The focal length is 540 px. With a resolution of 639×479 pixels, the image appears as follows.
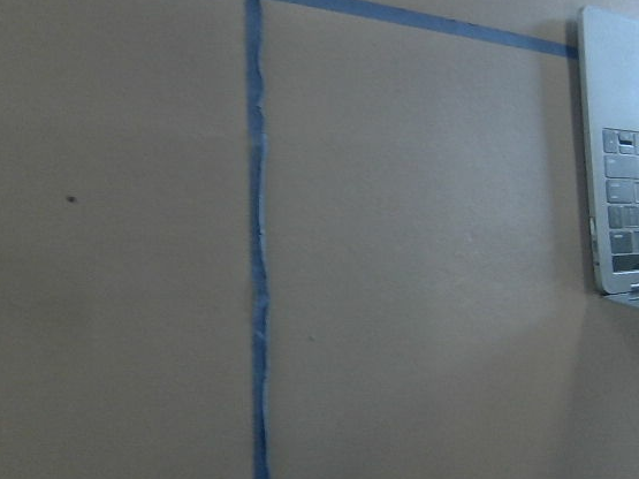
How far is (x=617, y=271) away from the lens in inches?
15.10

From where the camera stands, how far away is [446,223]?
1.065 ft

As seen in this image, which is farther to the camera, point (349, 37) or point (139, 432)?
point (349, 37)

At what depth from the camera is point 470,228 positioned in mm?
333

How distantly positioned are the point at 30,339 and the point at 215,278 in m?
0.081

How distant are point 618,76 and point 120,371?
39.7 cm

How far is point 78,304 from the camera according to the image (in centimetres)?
22.9

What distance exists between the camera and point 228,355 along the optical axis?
0.845 feet

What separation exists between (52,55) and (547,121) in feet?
1.016

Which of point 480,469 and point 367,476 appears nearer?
point 367,476

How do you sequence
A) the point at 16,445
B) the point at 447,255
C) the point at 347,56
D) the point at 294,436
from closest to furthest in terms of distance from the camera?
the point at 16,445 < the point at 294,436 < the point at 347,56 < the point at 447,255

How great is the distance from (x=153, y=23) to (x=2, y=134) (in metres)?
0.084

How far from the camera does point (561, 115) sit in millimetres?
379

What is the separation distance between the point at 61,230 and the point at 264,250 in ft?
0.301

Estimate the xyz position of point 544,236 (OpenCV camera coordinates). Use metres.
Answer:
(0.153, -0.002, 0.363)

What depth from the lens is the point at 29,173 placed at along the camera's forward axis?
22.4 centimetres

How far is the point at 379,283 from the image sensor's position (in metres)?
0.300

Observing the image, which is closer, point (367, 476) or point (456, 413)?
point (367, 476)

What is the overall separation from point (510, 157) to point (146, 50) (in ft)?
0.770

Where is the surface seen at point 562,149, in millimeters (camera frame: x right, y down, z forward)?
(173, -64, 378)

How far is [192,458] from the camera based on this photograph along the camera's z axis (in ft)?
0.809

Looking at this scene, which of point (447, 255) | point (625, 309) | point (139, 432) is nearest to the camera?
point (139, 432)

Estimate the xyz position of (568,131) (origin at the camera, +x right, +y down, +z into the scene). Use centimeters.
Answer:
(17.9, -7.8, 38.2)
